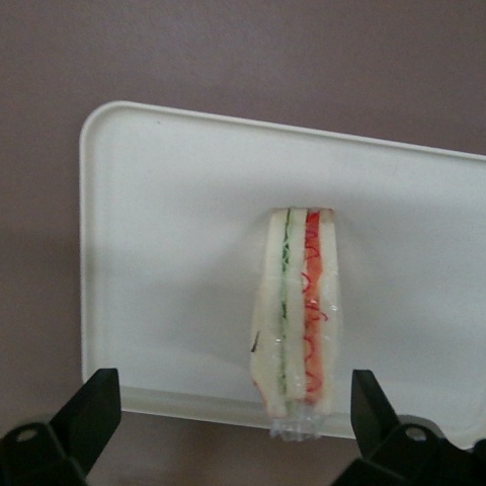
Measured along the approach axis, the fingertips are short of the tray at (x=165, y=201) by 15 cm.
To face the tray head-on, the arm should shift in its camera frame up.
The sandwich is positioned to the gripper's right.
